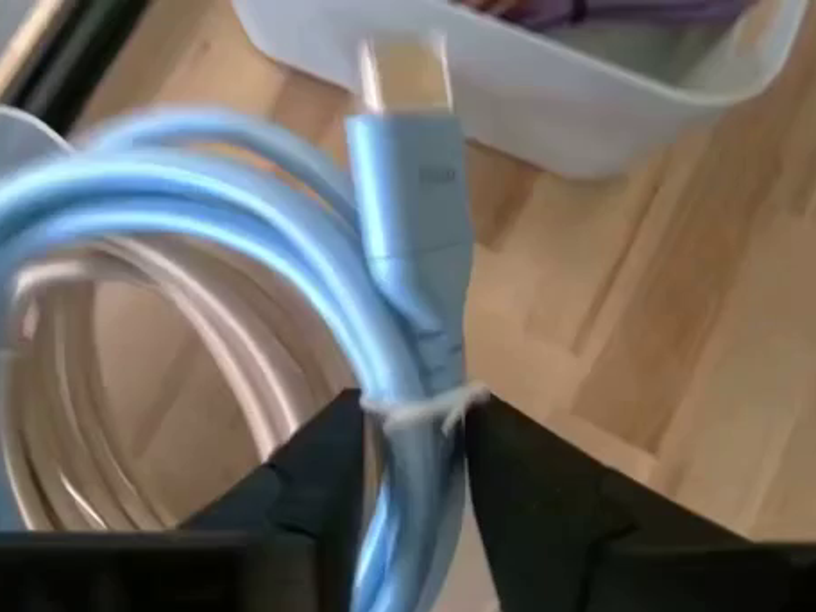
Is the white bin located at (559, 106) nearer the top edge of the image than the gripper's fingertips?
Yes.
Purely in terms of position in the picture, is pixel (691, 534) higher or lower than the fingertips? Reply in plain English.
In the picture, pixel (691, 534) appears lower than the fingertips.
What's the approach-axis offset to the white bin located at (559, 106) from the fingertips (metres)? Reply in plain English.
The forward distance from the fingertips along the tool axis to the white bin located at (559, 106) is 0.109 metres.
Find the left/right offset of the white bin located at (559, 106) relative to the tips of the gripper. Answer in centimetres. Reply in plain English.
The lateral move that lines the hand up with the white bin located at (559, 106) is 5.4 centimetres to the right.
